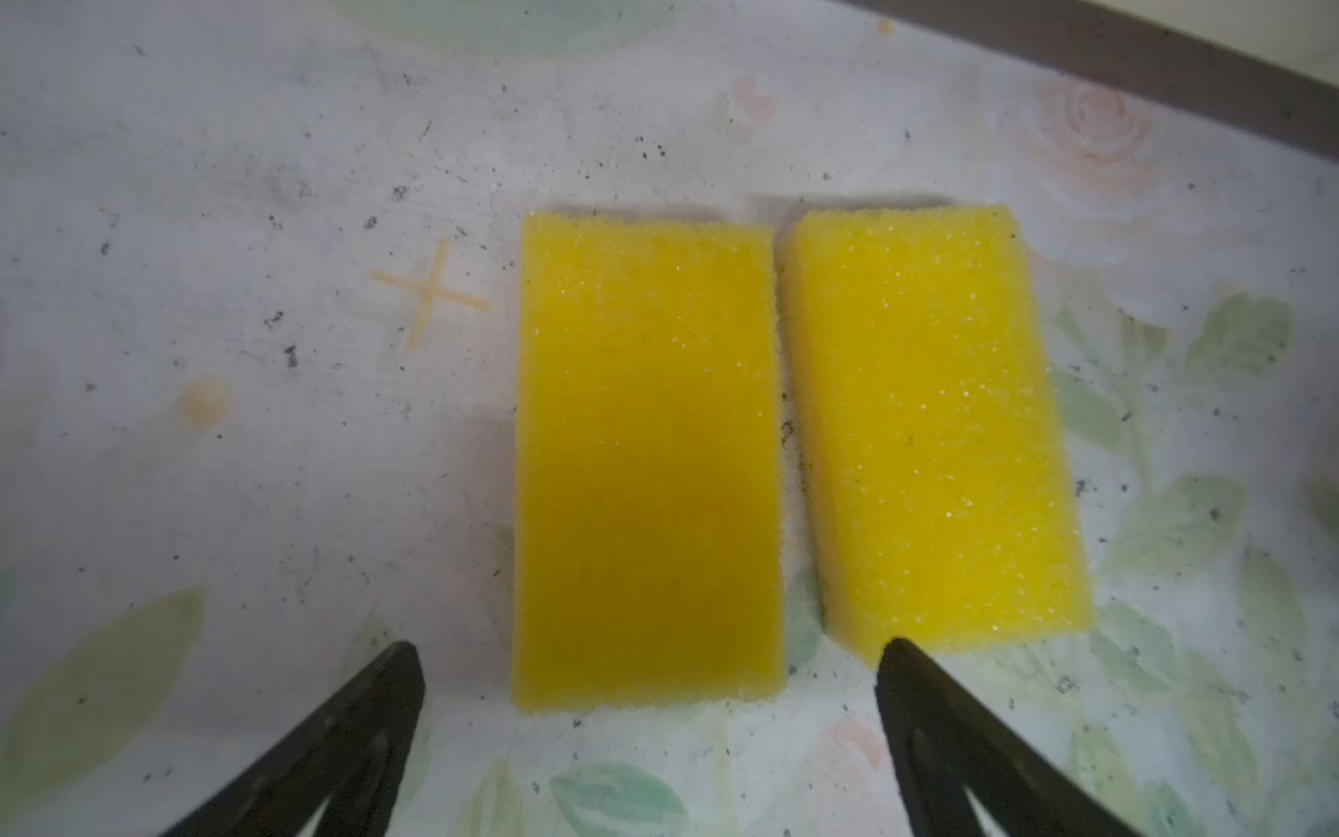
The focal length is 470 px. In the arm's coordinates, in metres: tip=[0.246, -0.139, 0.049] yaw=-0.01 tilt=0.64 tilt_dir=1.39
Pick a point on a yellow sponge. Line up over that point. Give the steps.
Yellow sponge: at (946, 527)
Spot straight below the gripper: (638, 645)
Offset right in the image ≈ 0.082 m
Offset up in the image ≈ 0.025 m
Image right, in the arm's axes = (cos(yaw), sin(yaw)) = (cos(-0.01), sin(-0.01)) = (1.000, -0.010)
Image up, in the arm's axes = (-sin(yaw), cos(yaw)) = (0.010, 1.000)
Move = offset right * image right + offset up * image up = 0.082 * (1.000, -0.010) + 0.025 * (0.010, 1.000) = (0.082, 0.024) m
New position = tip + move = (0.246, -0.139) + (0.082, 0.024) = (0.328, -0.115) m
Distance to move = sqrt(0.082^2 + 0.024^2) = 0.085 m
Lined up already (within 0.02 m)? 0.085 >= 0.02, so no
